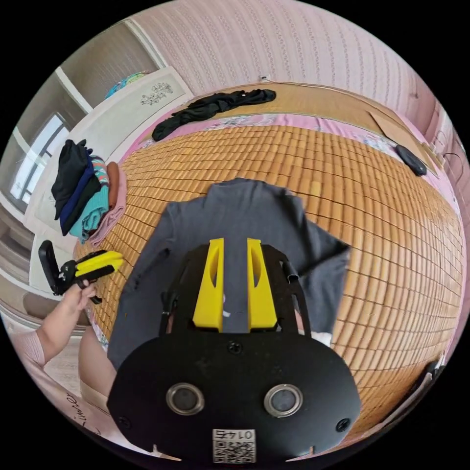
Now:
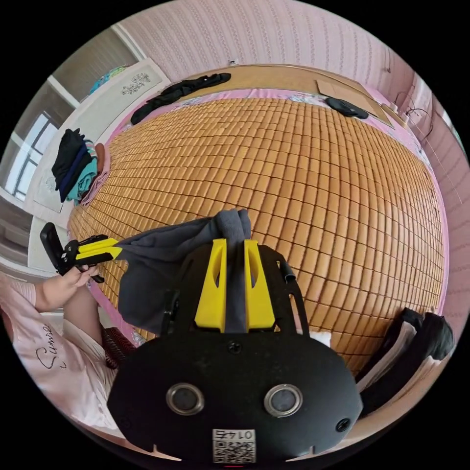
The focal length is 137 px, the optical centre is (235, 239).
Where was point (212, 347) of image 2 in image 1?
on the gripper
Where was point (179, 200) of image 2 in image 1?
hidden
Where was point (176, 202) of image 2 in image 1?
hidden
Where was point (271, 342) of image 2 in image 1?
on the gripper
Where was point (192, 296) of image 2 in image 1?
on the gripper
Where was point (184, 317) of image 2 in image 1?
on the gripper
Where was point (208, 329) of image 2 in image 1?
on the gripper
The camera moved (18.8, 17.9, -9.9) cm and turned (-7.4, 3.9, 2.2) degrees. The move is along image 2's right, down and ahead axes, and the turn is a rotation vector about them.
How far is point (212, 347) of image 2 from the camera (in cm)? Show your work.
Same point in image 1: it moves with the camera, so can't triangulate
Estimated depth ≈ 4.3 cm
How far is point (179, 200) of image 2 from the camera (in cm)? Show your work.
Same point in image 1: hidden, so can't triangulate
Estimated depth ≈ 30.0 cm
